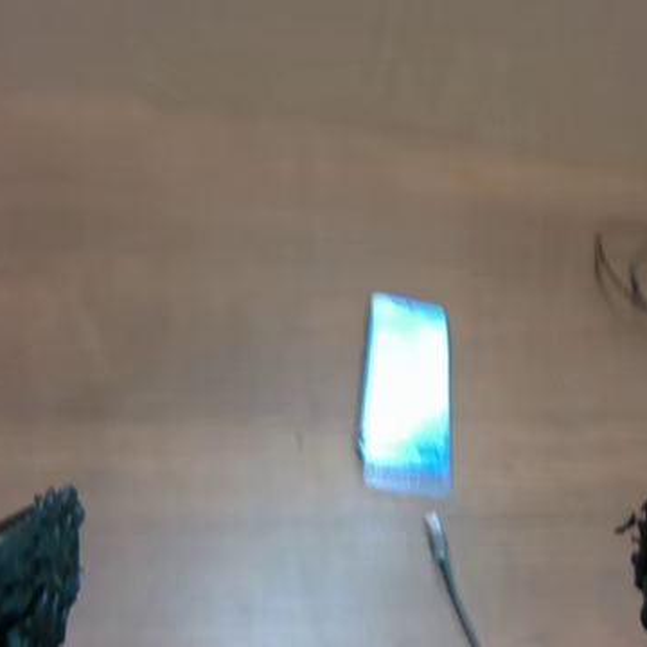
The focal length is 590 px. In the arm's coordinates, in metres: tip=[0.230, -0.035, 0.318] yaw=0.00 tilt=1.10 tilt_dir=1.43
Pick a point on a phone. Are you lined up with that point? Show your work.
Phone: pixel (405, 412)
Where the gripper would land if lowered vertically: below the picture
Offset right in the picture: about 0.123 m
Offset up in the picture: about 0.200 m
Picture right, in the arm's axes = (cos(yaw), sin(yaw)) = (cos(0.00), sin(0.00)) = (1.000, 0.000)
Picture up, in the arm's axes = (-sin(yaw), cos(yaw)) = (0.000, 1.000)
Move = offset right * picture right + offset up * picture up = 0.123 * (1.000, 0.000) + 0.200 * (0.000, 1.000) = (0.123, 0.200) m
Goal = tip + move = (0.230, -0.035) + (0.123, 0.200) = (0.353, 0.165) m
Length of the move = sqrt(0.123^2 + 0.200^2) = 0.235 m
Lined up (within 0.02 m)? 0.235 >= 0.02, so no
